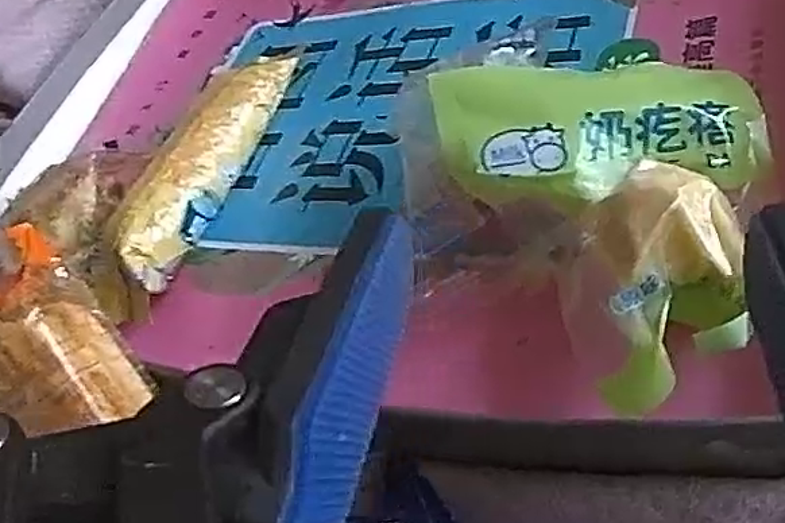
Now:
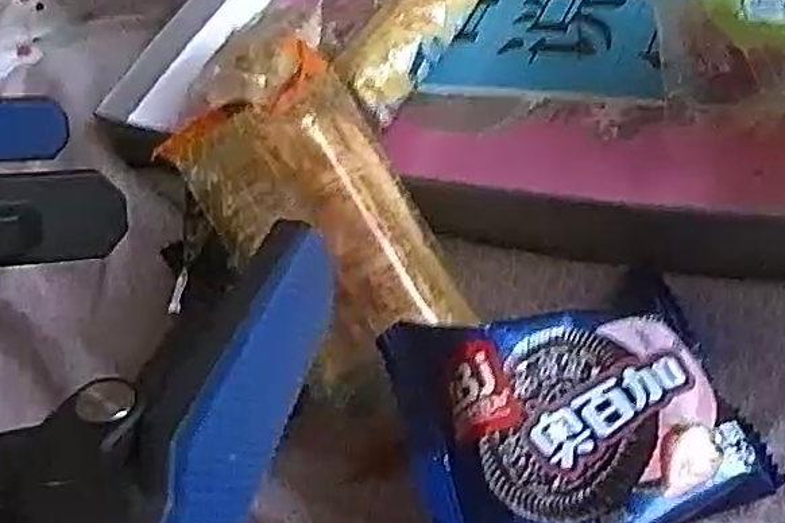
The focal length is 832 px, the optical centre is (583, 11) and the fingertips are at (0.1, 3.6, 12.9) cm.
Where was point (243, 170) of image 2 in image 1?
out of view
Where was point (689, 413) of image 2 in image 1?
out of view
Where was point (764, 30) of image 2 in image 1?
[508, 185]
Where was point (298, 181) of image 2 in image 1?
[33, 381]
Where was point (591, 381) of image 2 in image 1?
out of view
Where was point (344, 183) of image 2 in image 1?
[74, 383]
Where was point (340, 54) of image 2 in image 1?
[109, 218]
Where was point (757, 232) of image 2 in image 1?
[507, 427]
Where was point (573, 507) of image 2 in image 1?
out of view
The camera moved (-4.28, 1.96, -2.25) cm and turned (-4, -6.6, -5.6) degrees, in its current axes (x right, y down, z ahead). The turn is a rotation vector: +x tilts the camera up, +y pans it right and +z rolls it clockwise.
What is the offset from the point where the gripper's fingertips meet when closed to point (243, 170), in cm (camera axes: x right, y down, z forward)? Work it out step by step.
Match in image 1: out of view, so can't triangulate
Estimated depth ≈ 17.4 cm
Right of the camera ≈ -7.7 cm
Down from the camera ≈ 3.6 cm
From the fingertips = (right, down, depth) - fingertips = (-7.7, 3.6, 17.4) - (0.1, 3.6, 12.9) = (-7.8, 0.0, 4.5) cm
If I closed now, would that point be between the fingertips? no
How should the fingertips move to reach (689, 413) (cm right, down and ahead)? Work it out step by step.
Match in image 1: out of view, so can't triangulate
Estimated depth ≈ 14.5 cm
Right of the camera ≈ 2.0 cm
Down from the camera ≈ 7.7 cm
From the fingertips = (right, down, depth) - fingertips = (2.0, 7.7, 14.5) - (0.1, 3.6, 12.9) = (1.9, 4.1, 1.6) cm
If I closed now, would that point be between the fingertips? no
